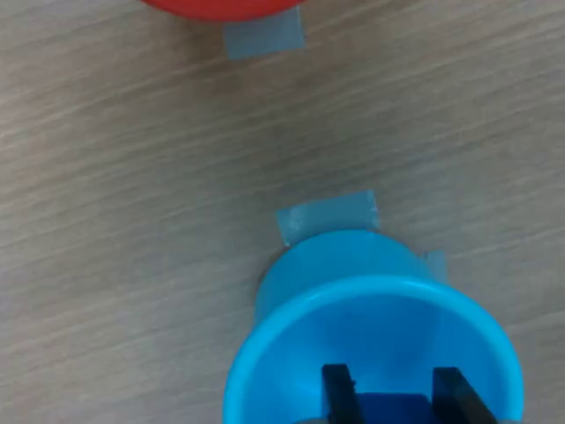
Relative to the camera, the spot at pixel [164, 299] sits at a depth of 248 mm.
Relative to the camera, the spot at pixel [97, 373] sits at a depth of 258 mm.
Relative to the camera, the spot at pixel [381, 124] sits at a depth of 227 mm.
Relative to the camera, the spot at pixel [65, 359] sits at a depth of 256 mm.
